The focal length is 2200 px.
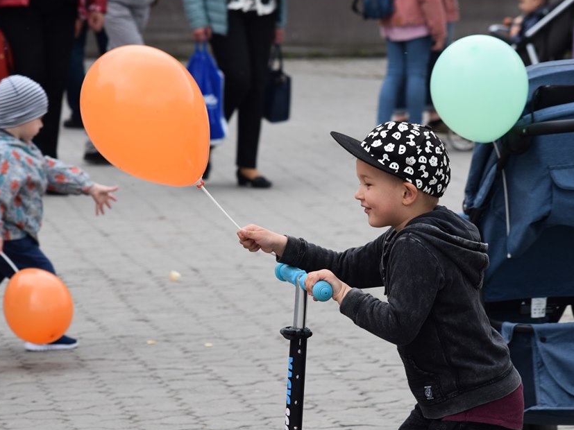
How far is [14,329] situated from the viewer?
981cm

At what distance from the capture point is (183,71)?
6.86 meters

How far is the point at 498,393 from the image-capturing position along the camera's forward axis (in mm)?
6049

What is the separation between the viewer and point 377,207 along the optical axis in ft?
19.9

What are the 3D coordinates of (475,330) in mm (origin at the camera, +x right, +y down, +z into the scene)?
(514, 315, 5994)

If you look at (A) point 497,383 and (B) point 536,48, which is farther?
(B) point 536,48

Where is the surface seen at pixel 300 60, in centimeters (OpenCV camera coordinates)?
(20, -222, 3175)

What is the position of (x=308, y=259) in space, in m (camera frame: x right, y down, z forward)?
(0.06, 0.13, 6.64)

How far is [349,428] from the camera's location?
856 cm

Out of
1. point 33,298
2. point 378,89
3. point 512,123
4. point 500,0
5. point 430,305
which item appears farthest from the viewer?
point 500,0

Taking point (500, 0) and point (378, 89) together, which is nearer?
point (378, 89)

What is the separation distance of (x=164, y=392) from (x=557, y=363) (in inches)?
87.1

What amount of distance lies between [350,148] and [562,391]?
1.99 m

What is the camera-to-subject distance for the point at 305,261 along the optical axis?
6.63m

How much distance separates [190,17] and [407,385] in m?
6.80

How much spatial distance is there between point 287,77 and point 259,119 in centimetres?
43

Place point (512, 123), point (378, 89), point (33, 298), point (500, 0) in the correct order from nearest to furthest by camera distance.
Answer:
point (512, 123) → point (33, 298) → point (378, 89) → point (500, 0)

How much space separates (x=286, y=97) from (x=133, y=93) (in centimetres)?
1051

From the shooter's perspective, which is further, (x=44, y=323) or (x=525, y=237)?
(x=44, y=323)

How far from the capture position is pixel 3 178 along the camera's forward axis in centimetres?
976

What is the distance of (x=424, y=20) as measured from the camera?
708 inches

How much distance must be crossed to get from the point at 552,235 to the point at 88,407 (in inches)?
83.4

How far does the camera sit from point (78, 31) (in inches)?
739
